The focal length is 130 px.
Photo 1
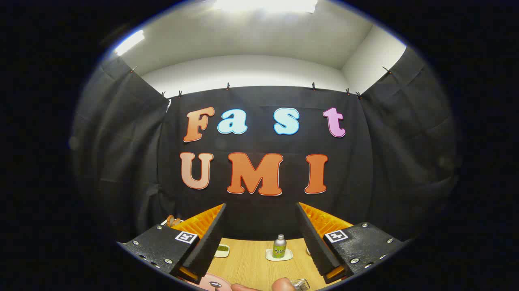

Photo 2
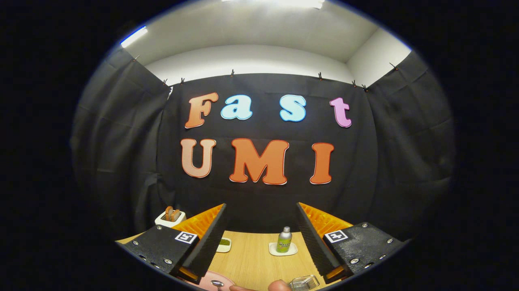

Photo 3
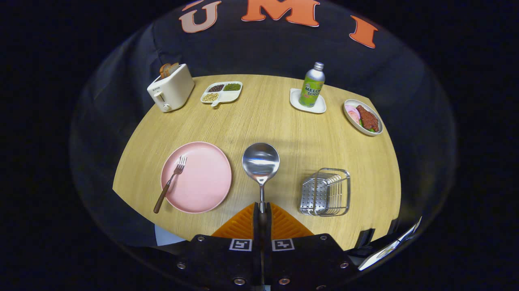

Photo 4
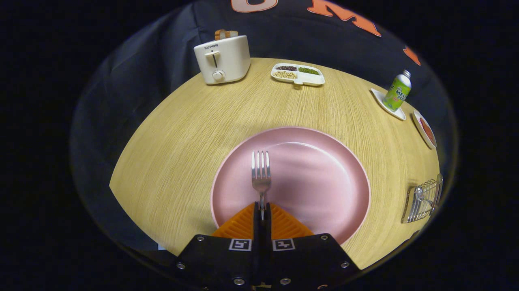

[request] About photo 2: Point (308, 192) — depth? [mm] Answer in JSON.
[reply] {"value_mm": 760}
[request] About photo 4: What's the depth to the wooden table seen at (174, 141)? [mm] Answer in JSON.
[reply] {"value_mm": 227}
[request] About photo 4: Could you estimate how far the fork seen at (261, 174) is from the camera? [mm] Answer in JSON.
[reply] {"value_mm": 174}
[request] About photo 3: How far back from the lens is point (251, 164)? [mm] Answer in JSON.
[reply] {"value_mm": 153}
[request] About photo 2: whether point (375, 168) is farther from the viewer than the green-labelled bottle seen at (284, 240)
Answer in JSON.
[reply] {"value": true}
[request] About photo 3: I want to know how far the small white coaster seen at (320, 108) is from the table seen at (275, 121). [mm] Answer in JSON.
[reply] {"value_mm": 189}
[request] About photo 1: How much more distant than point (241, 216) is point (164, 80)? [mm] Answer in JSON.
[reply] {"value_mm": 535}
